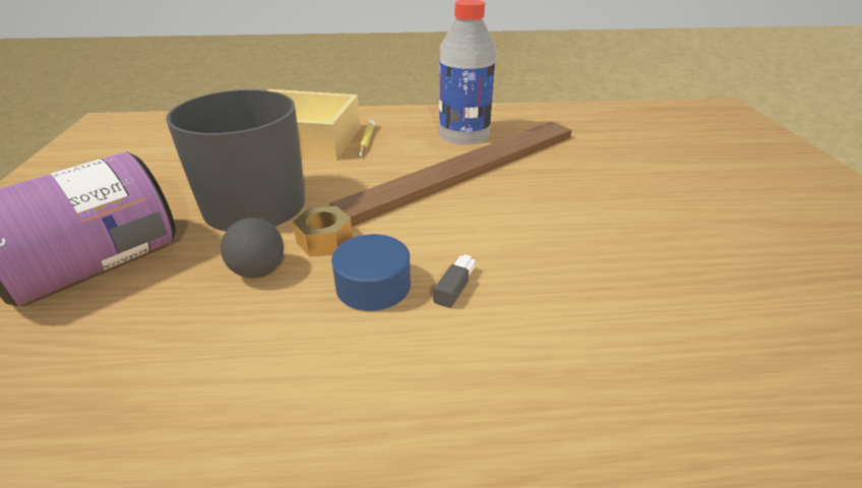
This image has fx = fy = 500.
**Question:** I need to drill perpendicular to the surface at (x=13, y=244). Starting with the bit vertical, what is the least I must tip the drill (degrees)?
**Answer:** about 61 degrees

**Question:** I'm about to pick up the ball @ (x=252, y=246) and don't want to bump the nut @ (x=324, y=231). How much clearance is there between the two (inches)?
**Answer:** about 0.6 inches

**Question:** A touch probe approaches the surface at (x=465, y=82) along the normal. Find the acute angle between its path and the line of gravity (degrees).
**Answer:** about 90 degrees

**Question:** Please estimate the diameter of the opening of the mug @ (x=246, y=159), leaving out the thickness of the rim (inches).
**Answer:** about 3.6 inches

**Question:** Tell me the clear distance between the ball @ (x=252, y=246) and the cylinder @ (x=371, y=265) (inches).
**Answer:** about 1.6 inches

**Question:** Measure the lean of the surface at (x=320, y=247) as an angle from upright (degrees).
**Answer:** about 0 degrees

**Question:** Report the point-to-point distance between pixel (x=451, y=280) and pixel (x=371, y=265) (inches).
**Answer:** about 2.2 inches

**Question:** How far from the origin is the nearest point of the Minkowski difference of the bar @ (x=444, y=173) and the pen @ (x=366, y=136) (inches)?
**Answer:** about 2.8 inches

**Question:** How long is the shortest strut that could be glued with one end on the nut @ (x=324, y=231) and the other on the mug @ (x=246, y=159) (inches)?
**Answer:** about 1.0 inches

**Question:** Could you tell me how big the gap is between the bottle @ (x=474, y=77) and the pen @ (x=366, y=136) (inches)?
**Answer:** about 3.0 inches

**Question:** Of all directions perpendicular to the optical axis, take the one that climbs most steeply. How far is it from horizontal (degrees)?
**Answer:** about 54 degrees

